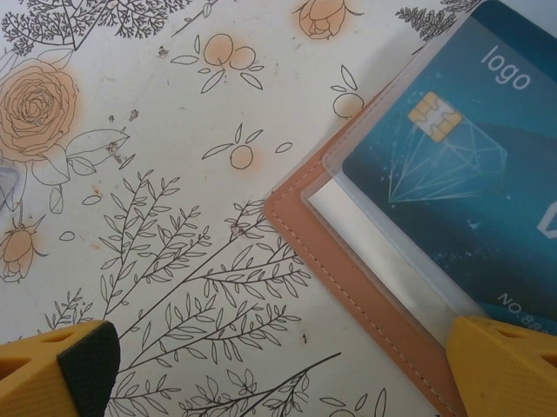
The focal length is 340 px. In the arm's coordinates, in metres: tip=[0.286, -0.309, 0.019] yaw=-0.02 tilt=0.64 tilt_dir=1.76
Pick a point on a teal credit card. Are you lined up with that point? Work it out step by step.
Teal credit card: at (452, 165)
Where the gripper would land if lowered straight down: (288, 328)
Error right in the picture ≈ 0.047 m
Error up in the picture ≈ 0.044 m
Picture right, in the arm's axes = (cos(yaw), sin(yaw)) = (cos(-0.02), sin(-0.02)) = (1.000, -0.020)
Picture up, in the arm's axes = (-sin(yaw), cos(yaw)) = (0.020, 1.000)
Move = error right · picture right + error up · picture up = 0.047 · (1.000, -0.020) + 0.044 · (0.020, 1.000) = (0.048, 0.043) m
Target = tip + move = (0.286, -0.309) + (0.048, 0.043) = (0.334, -0.266) m
Distance to move = √(0.048² + 0.043²) = 0.064 m
Lined up (within 0.02 m)? 0.064 ≥ 0.02, so no
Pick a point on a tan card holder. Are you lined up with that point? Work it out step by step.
Tan card holder: at (365, 287)
Where the gripper would land if lowered straight down: (288, 328)
Error right in the picture ≈ 0.025 m
Error up in the picture ≈ 0.012 m
Picture right, in the arm's axes = (cos(yaw), sin(yaw)) = (cos(-0.02), sin(-0.02)) = (1.000, -0.020)
Picture up, in the arm's axes = (-sin(yaw), cos(yaw)) = (0.020, 1.000)
Move = error right · picture right + error up · picture up = 0.025 · (1.000, -0.020) + 0.012 · (0.020, 1.000) = (0.025, 0.011) m
Target = tip + move = (0.286, -0.309) + (0.025, 0.011) = (0.311, -0.298) m
Distance to move = √(0.025² + 0.011²) = 0.027 m
Lined up (within 0.02 m)? 0.027 ≥ 0.02, so no
